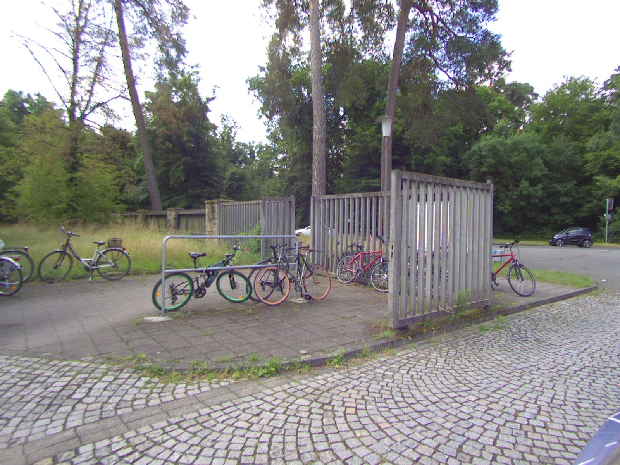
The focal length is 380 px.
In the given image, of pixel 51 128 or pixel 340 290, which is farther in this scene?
pixel 51 128

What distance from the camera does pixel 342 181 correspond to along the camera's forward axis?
49.9 meters

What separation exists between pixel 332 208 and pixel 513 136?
35726mm

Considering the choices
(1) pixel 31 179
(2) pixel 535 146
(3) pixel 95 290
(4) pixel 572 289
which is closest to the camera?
(3) pixel 95 290

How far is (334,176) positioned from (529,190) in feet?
63.3

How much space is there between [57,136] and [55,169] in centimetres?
198

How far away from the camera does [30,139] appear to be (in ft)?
80.3

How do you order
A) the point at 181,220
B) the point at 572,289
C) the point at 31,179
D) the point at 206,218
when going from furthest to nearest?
the point at 31,179 > the point at 181,220 > the point at 206,218 > the point at 572,289

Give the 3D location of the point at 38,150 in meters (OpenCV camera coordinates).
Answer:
(-16.14, -4.71, 22.93)

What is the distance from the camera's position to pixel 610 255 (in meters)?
21.0

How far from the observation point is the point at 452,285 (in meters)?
6.14

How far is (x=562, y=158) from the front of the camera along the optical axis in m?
41.9

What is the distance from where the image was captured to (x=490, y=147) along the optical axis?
124 feet

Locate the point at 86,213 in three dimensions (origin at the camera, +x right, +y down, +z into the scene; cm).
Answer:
(-1347, -112, 2323)

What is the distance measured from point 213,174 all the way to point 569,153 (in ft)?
133

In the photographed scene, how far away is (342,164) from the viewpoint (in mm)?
50459

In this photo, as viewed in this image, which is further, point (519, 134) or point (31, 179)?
point (519, 134)

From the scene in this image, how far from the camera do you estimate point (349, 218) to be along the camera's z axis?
32.5 ft

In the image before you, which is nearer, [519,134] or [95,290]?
[95,290]

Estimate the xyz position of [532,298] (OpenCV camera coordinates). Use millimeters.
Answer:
(4638, 1332, 8013)

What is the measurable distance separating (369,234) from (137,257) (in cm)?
617

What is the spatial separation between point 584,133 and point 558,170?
29.0ft

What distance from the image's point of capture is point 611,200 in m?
33.1
